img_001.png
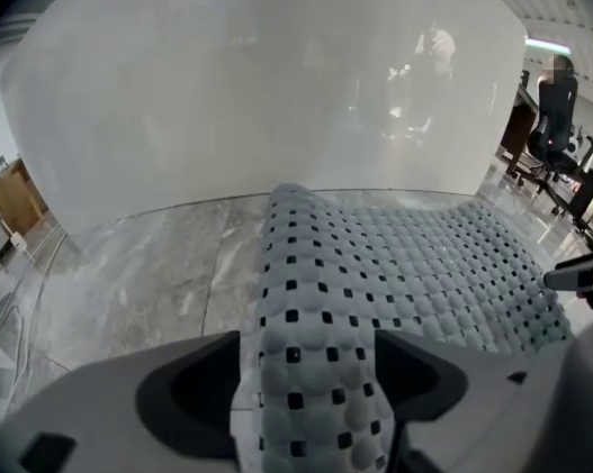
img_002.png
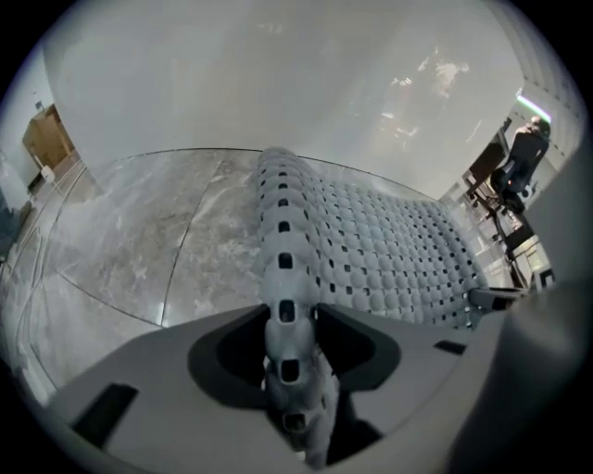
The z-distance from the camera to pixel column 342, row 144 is 0.273 m.
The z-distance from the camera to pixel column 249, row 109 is 0.229 m.
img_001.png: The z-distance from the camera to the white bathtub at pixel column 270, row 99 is 0.236 m.
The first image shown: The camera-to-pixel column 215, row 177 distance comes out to 0.315 m.
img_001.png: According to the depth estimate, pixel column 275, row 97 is 0.234 m from the camera.
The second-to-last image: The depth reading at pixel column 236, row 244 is 0.249 m.
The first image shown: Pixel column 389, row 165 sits 0.315 m from the camera.
